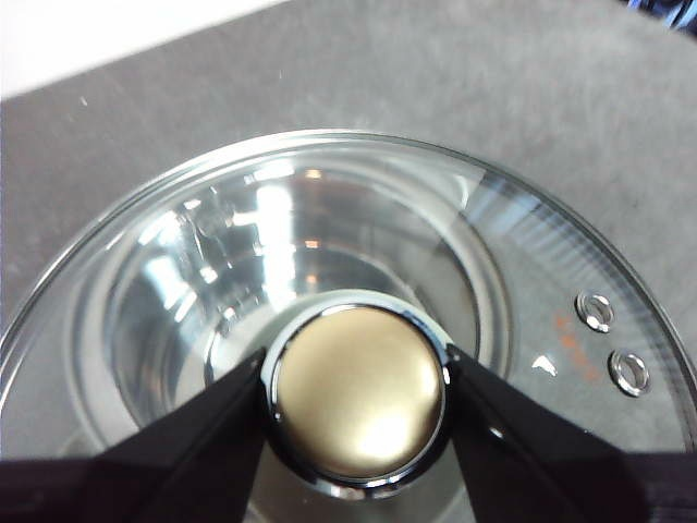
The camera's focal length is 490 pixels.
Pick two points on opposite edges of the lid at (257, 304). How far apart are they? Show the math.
Actual span ≈ 21.9 cm
Edges: (24, 304), (656, 304)
Apparent span = 656 − 24 = 632 px
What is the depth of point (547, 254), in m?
0.20
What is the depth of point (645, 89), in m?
0.63
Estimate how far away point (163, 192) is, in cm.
18.9
